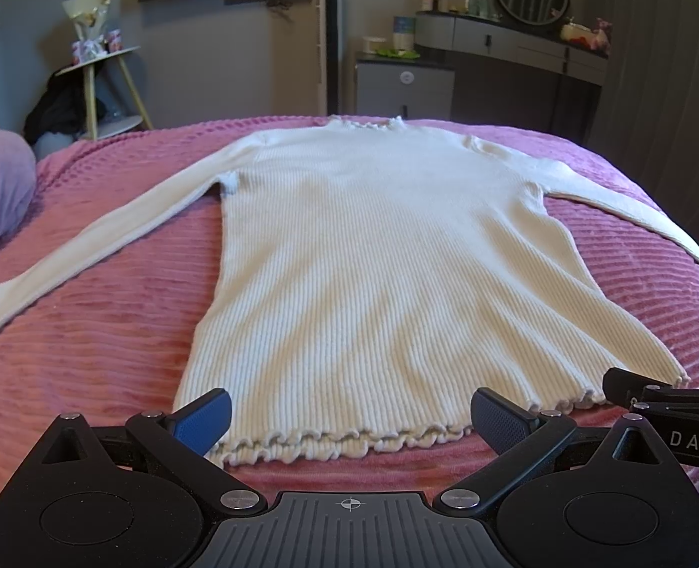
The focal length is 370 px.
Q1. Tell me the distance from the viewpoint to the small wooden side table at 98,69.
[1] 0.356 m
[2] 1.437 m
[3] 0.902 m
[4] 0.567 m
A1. 2

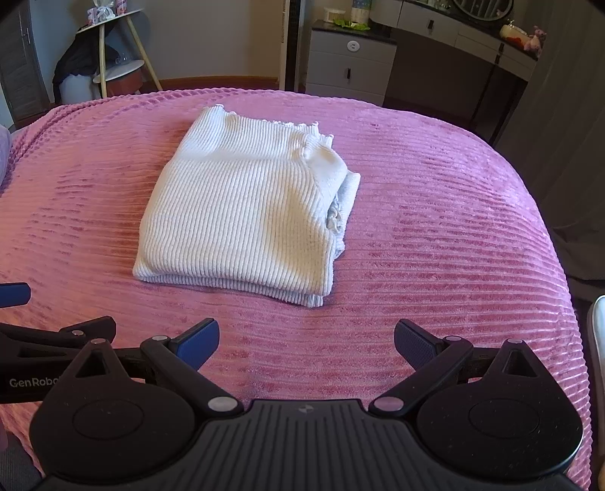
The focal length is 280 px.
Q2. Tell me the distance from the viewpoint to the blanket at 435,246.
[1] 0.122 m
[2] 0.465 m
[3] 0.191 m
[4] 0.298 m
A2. 4

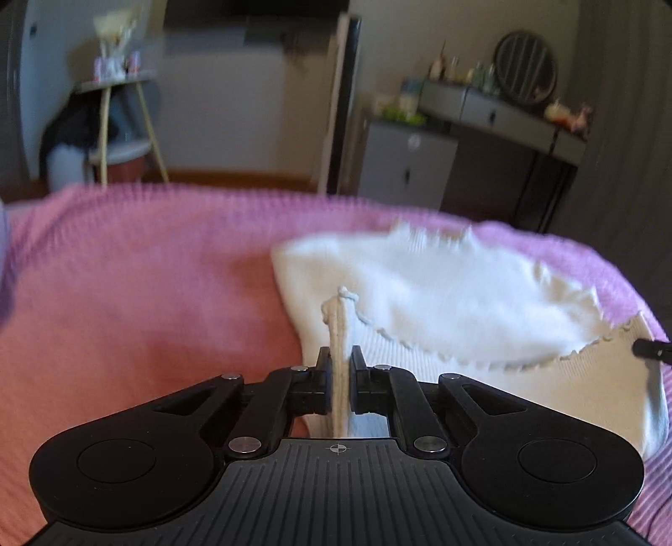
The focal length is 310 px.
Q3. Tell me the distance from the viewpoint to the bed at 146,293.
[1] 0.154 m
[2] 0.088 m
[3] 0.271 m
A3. 3

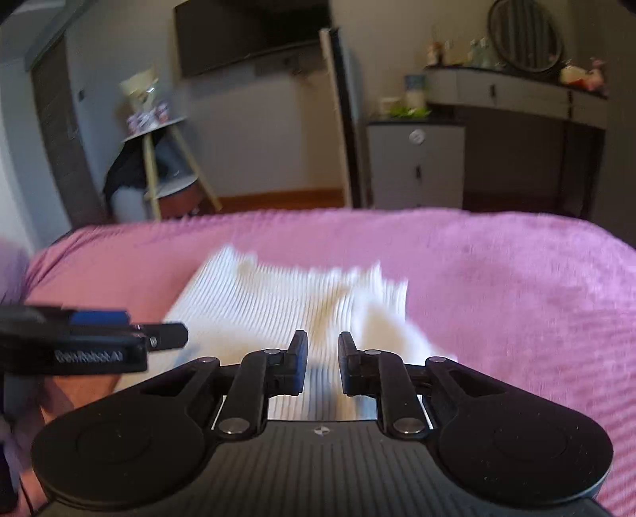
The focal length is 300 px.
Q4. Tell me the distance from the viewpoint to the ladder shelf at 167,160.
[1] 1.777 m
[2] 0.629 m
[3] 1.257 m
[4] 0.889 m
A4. 1

